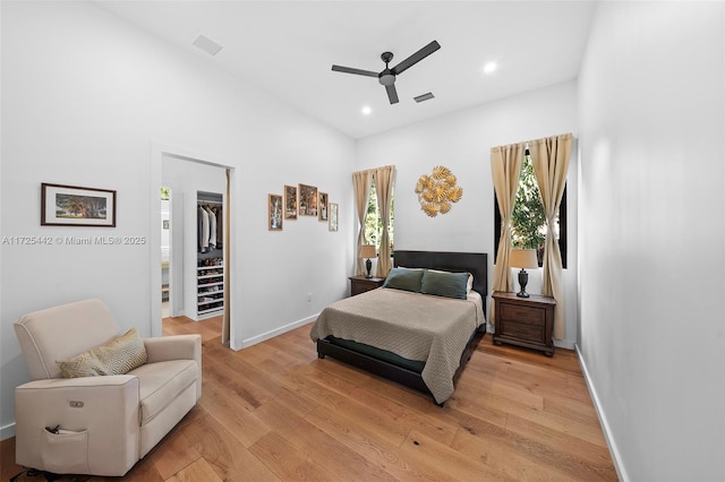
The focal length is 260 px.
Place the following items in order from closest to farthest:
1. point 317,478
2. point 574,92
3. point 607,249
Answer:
point 317,478 < point 607,249 < point 574,92

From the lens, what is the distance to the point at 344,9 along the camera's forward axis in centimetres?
233

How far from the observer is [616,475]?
159 cm

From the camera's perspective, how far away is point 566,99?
11.0ft

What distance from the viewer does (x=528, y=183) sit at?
370 cm

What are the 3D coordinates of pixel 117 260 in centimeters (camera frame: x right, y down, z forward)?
(-223, 18, 239)

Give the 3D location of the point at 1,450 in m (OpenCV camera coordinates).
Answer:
(-2.43, 1.41, 1.76)

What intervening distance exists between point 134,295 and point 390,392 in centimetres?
259

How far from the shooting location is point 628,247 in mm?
1527

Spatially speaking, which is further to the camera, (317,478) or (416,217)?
(416,217)

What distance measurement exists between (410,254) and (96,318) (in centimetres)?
384

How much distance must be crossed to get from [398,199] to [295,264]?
2148 mm

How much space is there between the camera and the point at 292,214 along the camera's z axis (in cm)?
406

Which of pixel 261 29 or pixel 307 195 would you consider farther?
pixel 307 195

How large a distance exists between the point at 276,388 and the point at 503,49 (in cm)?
420

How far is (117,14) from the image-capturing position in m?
2.40

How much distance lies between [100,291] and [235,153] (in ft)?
6.47

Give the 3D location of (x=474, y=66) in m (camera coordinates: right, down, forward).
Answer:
(1.31, -2.06, 3.08)

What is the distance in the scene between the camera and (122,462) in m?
1.54

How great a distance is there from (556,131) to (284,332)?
4.66m

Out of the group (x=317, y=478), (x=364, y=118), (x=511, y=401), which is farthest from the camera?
(x=364, y=118)

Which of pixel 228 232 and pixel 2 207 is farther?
pixel 228 232

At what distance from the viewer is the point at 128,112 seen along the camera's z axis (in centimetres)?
245
